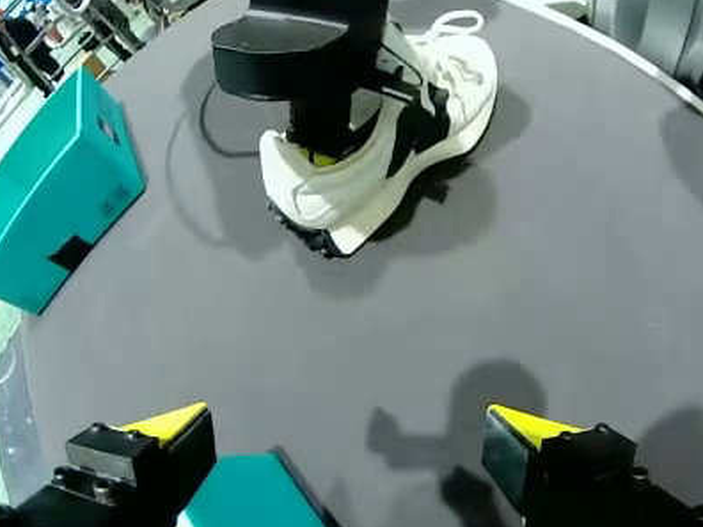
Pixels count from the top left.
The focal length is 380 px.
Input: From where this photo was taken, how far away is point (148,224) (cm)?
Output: 44.3 cm
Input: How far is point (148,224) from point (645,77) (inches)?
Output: 27.1 in
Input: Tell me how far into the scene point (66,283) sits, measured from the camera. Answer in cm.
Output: 45.9 cm
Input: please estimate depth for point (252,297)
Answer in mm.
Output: 350 mm
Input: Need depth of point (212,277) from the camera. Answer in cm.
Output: 37.4 cm
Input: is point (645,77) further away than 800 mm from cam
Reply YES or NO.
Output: NO
